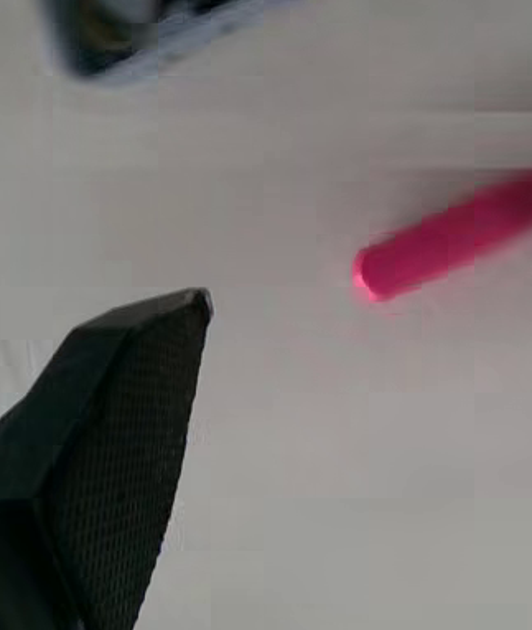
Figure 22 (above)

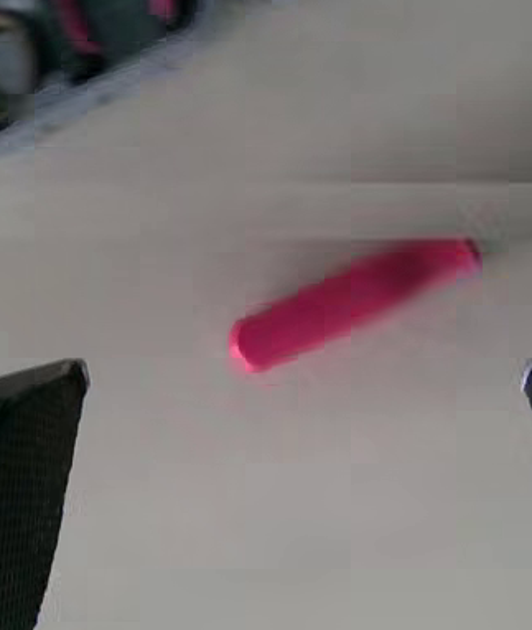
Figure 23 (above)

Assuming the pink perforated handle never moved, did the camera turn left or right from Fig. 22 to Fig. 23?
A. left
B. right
B. right
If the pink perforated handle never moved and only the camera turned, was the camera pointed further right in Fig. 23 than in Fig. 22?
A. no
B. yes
B. yes
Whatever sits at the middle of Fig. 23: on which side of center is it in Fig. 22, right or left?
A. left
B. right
B. right
